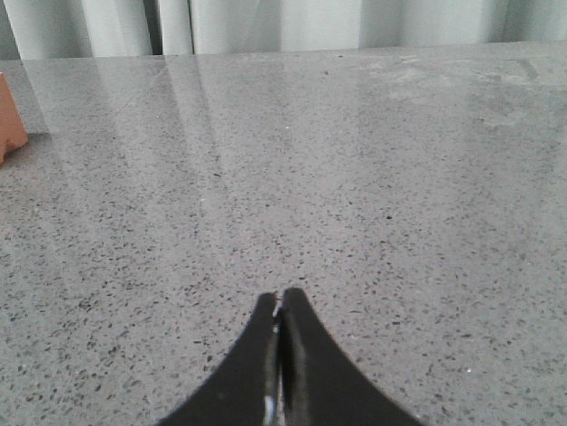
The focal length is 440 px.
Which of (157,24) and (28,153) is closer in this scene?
(28,153)

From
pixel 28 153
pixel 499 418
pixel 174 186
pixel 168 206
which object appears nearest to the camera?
pixel 499 418

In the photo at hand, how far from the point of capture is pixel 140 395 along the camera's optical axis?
0.571 ft

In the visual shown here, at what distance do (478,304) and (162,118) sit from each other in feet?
1.067

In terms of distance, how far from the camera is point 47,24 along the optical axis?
63.2 centimetres

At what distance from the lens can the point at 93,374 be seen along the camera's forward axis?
0.599ft

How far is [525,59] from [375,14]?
195 millimetres

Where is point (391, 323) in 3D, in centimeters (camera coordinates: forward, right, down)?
(19.9, 4.8, 4.9)

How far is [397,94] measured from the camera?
450 mm

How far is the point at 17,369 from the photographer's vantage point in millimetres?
186

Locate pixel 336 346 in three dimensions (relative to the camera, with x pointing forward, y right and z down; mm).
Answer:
(86, 10, 26)

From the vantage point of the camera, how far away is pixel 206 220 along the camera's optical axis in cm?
27.3

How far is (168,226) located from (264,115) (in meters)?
0.187

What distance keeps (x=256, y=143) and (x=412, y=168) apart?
126 mm

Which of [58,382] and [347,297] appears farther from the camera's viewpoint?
[347,297]

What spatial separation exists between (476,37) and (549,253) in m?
0.475

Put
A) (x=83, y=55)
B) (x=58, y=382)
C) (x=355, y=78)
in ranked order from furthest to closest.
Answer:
(x=83, y=55) → (x=355, y=78) → (x=58, y=382)

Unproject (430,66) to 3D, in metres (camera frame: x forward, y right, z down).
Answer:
(0.529, 0.174, -0.174)

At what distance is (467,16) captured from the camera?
59.6 cm

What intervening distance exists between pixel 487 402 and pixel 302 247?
0.115 metres

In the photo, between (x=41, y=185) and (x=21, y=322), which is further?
(x=41, y=185)

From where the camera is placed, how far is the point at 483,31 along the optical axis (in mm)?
606

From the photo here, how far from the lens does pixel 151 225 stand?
271 millimetres
